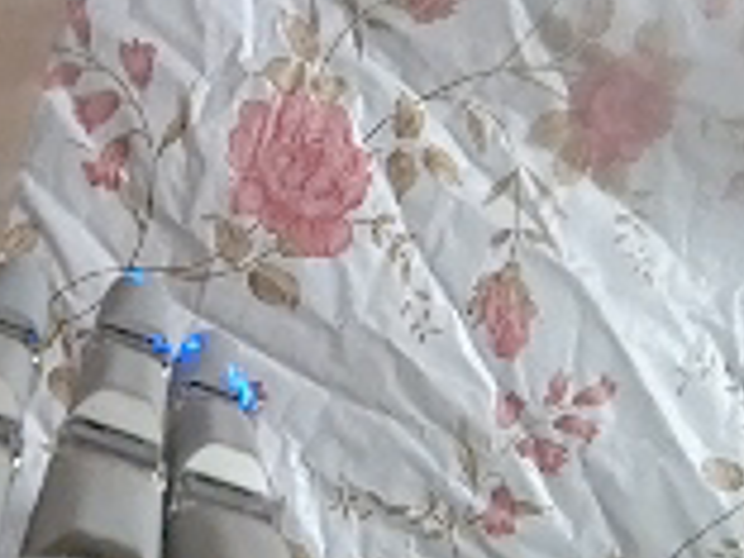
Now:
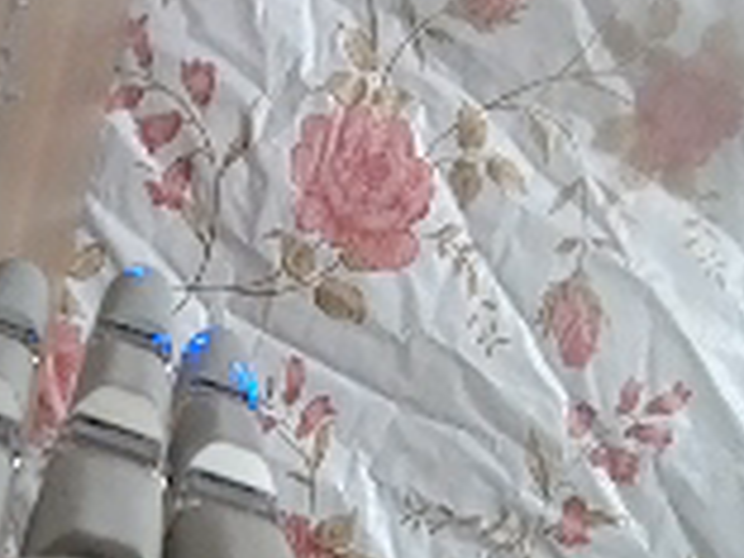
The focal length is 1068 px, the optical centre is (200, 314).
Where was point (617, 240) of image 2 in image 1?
[549, 234]
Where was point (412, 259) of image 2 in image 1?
[346, 246]
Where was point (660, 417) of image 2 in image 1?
[587, 409]
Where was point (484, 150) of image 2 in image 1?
[420, 140]
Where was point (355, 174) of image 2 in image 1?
[292, 159]
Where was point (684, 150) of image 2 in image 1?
[616, 147]
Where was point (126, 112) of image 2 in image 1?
[63, 90]
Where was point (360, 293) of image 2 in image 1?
[294, 279]
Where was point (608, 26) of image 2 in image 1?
[544, 21]
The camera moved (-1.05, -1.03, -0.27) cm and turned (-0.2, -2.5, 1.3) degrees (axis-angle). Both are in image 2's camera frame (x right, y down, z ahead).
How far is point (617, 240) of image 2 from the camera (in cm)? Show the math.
In image 1: (549, 234)
Lens distortion: small
Without the rotation = (549, 234) rotated by (0.2, 2.5, -1.3) degrees = (599, 220)
Shift in y = 220 - 240 = -20 px
Pixels from centre = 220 - 314 = -94 px
Depth = (focal length · move down - pixels from centre · move ahead) / shift = (1068 · (-1.03) - (-94) · (-0.27)) / (-20) = (-1100.04 - 25.38) / (-20) = -1125.42 / (-20) = 56.3 cm
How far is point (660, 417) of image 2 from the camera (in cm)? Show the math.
In image 1: (587, 409)
Lens distortion: small, but non-square pixels can throw off triangulation
Depth ≈ 55.6 cm
